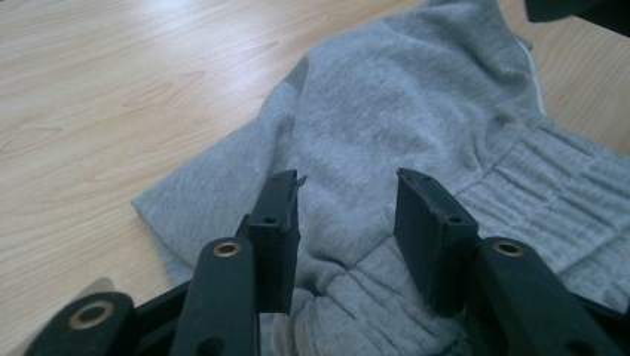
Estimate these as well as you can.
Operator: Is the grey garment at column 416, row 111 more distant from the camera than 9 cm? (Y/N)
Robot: Y.
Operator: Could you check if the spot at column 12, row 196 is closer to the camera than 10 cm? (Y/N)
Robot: N.
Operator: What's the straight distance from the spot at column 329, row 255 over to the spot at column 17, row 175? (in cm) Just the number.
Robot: 18.2
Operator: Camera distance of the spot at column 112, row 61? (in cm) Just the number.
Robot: 24.1
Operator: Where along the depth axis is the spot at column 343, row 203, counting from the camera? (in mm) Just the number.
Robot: 125
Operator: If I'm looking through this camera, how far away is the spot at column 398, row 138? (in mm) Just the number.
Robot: 148
